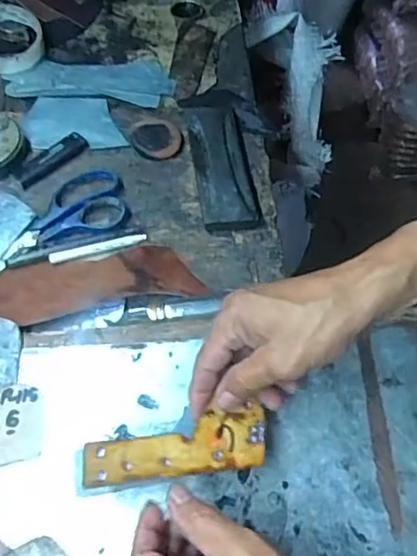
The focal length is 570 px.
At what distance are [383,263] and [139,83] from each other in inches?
17.09

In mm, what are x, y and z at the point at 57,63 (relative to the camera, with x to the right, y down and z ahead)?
(-181, -258, 677)

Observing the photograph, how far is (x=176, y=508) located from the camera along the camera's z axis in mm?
354

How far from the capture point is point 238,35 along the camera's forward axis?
0.705 m

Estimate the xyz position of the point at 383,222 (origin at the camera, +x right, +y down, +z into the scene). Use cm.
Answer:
(54.6, -17.3, 175.5)

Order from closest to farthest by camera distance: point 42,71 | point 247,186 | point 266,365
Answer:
point 266,365 < point 247,186 < point 42,71

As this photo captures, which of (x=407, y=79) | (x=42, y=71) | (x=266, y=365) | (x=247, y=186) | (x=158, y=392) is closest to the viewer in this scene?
(x=266, y=365)

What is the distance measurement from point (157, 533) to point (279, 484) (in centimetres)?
10.2

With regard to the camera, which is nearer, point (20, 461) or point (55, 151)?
point (20, 461)

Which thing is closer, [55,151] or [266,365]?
[266,365]

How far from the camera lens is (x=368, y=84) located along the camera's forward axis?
5.795 feet

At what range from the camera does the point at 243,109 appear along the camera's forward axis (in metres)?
0.625

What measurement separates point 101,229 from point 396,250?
0.932 feet

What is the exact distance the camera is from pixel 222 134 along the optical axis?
58.0 cm

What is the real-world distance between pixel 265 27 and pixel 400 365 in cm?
65.8

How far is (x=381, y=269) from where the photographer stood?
0.345 metres

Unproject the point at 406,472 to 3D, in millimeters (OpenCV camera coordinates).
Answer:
(139, 135, 413)

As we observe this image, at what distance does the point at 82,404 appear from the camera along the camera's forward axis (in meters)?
0.447

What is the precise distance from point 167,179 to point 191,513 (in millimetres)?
327

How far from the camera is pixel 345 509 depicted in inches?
15.96

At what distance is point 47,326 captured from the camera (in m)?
0.485

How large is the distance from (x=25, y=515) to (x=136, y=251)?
22.1 cm

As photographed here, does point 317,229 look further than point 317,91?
Yes
